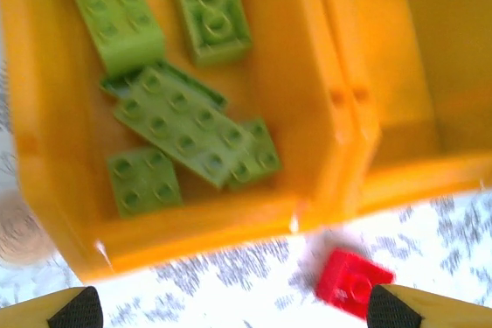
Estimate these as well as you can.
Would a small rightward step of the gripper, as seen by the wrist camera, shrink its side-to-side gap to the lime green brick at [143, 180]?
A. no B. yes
A
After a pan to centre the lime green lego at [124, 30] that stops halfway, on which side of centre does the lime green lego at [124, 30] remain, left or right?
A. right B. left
B
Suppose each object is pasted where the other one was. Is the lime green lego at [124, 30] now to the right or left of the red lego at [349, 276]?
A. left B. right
B
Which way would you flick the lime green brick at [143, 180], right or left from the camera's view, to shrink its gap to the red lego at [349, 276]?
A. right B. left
A
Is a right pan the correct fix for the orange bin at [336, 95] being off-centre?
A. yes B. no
A
